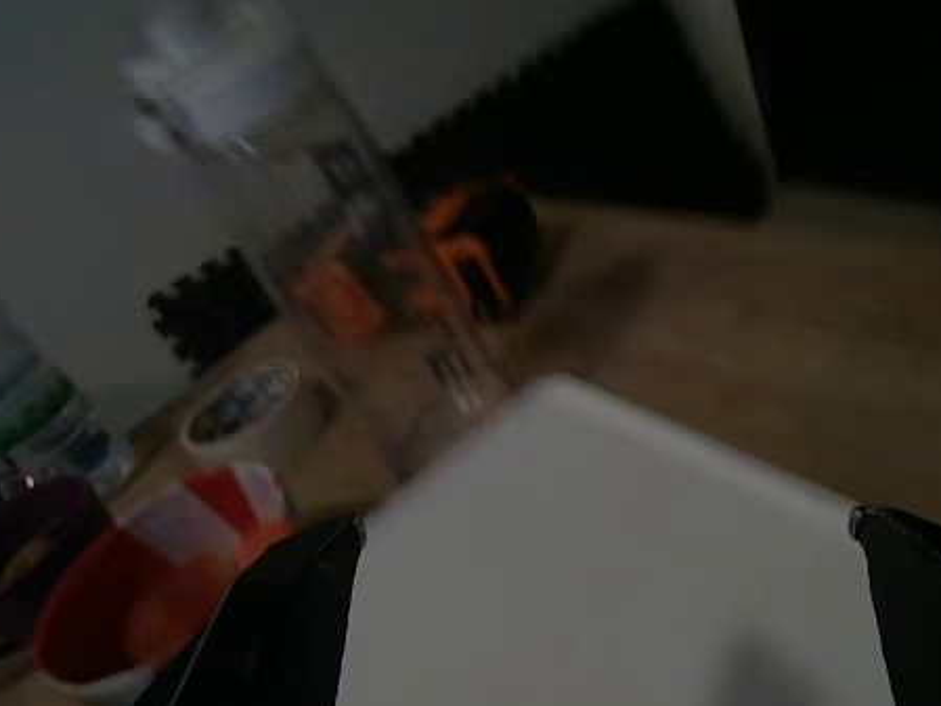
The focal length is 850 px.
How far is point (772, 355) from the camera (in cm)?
43.0
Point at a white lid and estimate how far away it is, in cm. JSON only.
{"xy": [223, 70], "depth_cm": 32.7}
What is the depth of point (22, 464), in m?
0.57
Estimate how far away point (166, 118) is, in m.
0.33
